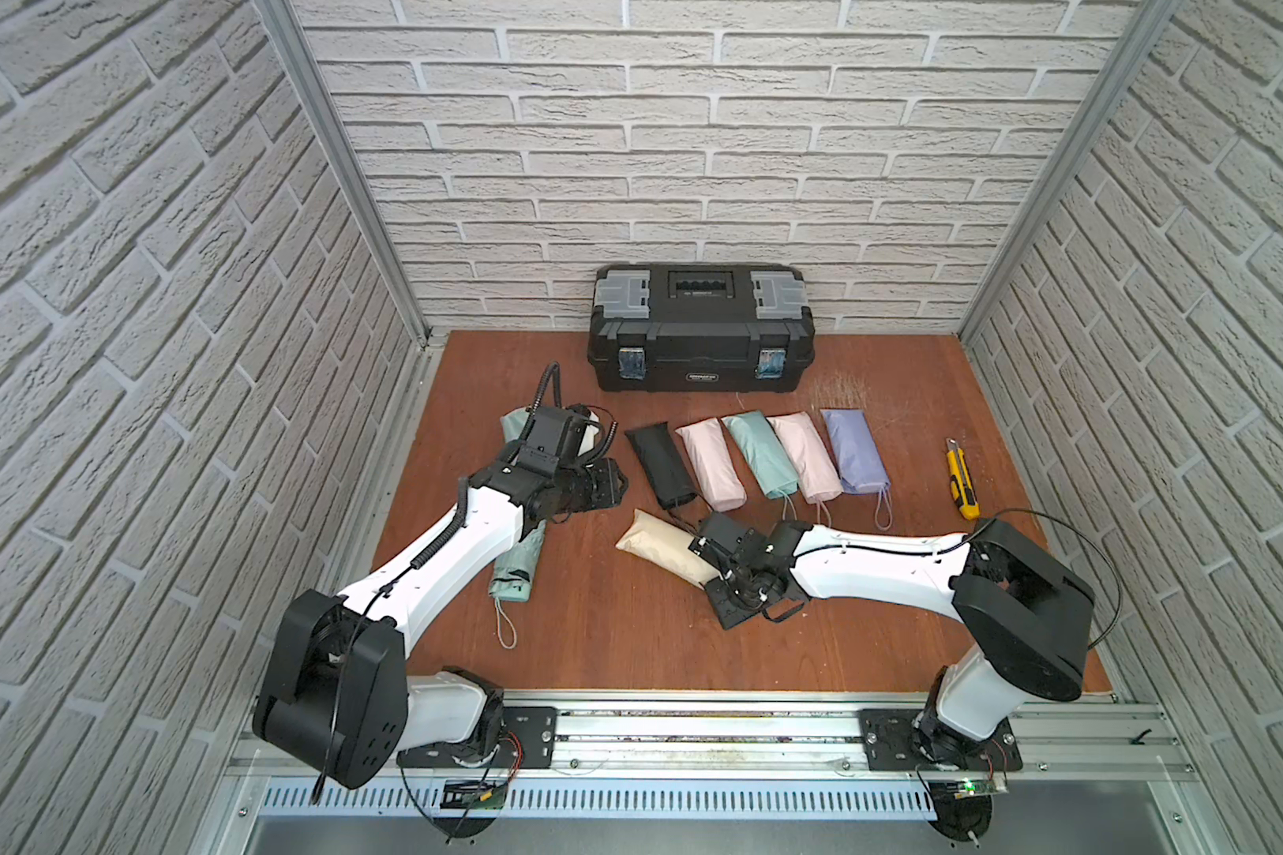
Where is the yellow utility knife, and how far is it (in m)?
(962, 487), 0.983 m
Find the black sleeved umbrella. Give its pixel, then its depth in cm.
(657, 450), 101.8 cm
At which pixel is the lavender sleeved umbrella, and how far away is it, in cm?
(860, 467), 99.4 cm
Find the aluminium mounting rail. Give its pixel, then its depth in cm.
(688, 762), 74.6 cm
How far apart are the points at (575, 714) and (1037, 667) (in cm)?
58.5
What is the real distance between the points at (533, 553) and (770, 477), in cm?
41.3
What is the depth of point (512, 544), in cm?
58.6
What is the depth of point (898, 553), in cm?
53.2
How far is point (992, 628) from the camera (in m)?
0.443
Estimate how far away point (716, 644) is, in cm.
83.8
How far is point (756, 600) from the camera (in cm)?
65.1
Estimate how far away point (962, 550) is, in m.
0.494
